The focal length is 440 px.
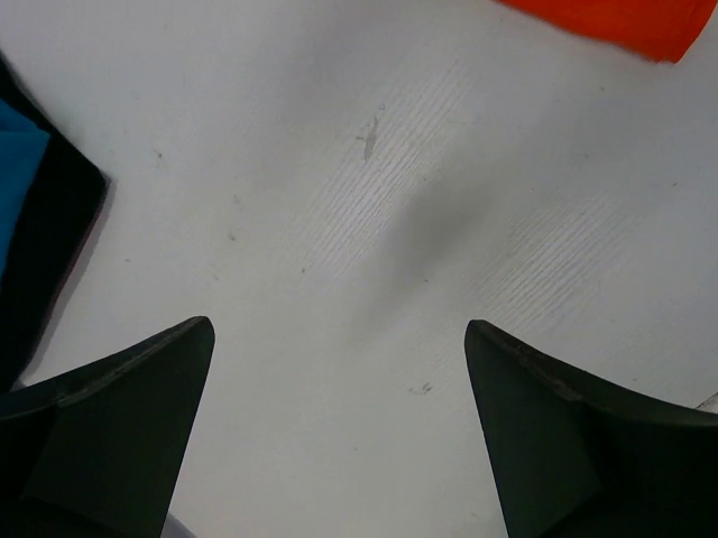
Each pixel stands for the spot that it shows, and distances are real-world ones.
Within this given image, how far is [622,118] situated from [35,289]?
0.454 metres

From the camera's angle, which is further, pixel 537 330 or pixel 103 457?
pixel 537 330

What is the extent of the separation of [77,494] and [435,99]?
11.04 inches

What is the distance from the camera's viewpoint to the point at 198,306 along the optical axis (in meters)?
0.368

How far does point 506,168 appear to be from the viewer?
287mm

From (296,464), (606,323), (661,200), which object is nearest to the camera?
(661,200)

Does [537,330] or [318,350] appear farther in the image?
[318,350]

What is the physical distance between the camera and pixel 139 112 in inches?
13.31

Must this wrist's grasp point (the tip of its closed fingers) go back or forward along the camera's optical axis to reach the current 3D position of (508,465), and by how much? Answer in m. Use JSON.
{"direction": "back", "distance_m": 0.041}

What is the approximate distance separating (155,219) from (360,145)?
18.1 centimetres

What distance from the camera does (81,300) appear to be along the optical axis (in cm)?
39.5

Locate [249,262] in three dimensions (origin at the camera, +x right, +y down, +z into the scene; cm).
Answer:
(-8.3, -1.0, 34.7)

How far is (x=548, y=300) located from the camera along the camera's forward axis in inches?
11.84

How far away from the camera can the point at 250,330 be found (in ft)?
1.185

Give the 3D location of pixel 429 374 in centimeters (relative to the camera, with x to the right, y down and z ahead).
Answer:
(5.7, 7.5, 33.4)

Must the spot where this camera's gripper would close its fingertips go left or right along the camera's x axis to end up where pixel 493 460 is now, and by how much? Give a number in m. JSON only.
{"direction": "right", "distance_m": 0.043}

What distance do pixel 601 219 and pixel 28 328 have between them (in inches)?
18.30

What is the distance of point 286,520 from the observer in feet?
1.318

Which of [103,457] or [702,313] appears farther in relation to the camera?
[702,313]

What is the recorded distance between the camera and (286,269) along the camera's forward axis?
1.118 feet

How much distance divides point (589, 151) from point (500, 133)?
0.056m

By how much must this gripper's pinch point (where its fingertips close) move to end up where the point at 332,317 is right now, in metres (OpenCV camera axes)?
(-0.012, 0.016, 0.192)

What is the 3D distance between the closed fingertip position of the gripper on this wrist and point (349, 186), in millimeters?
184

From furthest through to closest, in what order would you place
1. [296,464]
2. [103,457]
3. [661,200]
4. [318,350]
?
[296,464]
[318,350]
[661,200]
[103,457]

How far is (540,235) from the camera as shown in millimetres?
292

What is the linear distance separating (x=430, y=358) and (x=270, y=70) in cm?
23.9

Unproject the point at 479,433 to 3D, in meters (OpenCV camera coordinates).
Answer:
(0.096, 0.121, 0.336)
